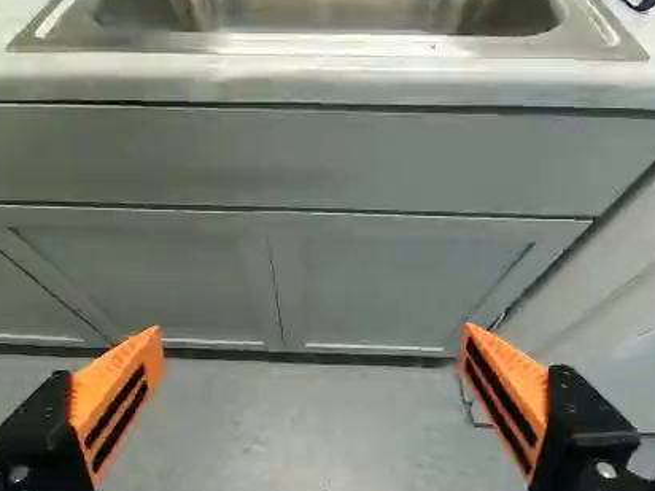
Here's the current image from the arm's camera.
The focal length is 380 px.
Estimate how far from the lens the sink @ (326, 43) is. approx. 37.3 cm
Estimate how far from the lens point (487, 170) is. approx. 45.5 cm
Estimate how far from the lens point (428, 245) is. approx. 58.2 cm
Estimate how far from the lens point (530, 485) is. approx. 12.6 cm
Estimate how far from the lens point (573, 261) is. approx. 60.6 cm
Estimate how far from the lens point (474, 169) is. approx. 45.3 cm
